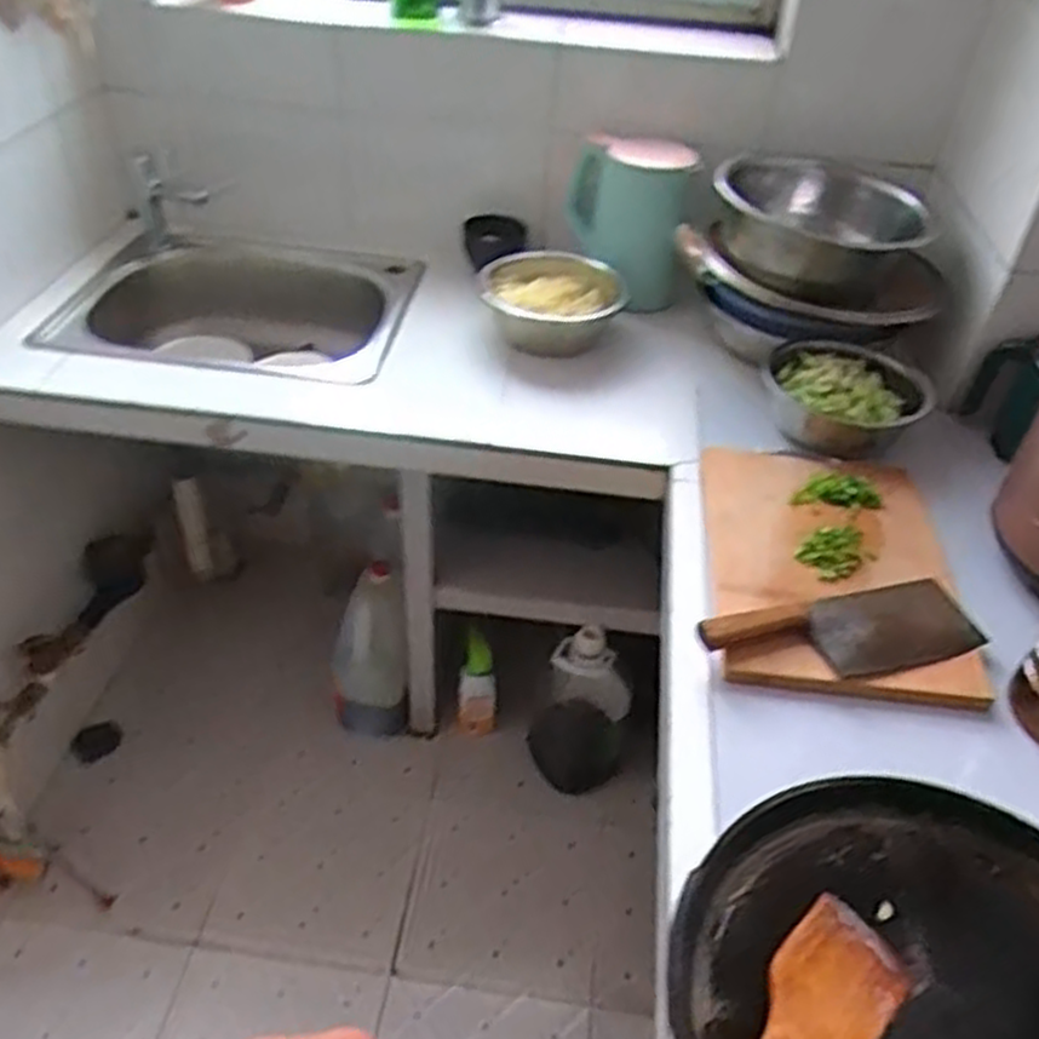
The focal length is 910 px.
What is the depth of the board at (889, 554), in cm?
96.8
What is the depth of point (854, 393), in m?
1.121
